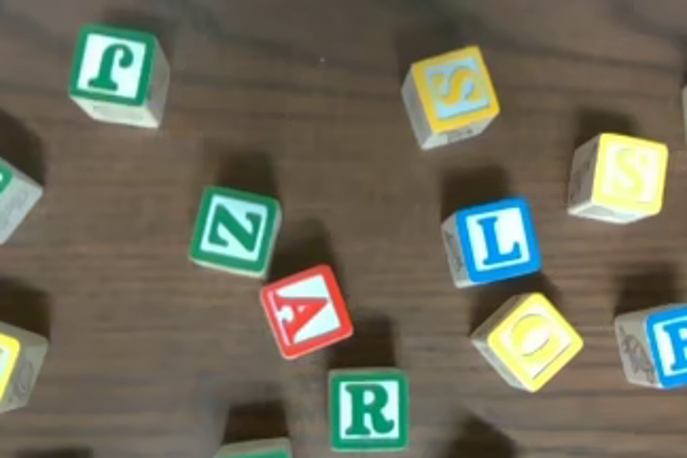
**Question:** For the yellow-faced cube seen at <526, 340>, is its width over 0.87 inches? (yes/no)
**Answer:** yes

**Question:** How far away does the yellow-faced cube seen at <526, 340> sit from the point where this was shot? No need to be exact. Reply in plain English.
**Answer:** The camera is separated from the yellow-faced cube seen at <526, 340> by 11 inches.

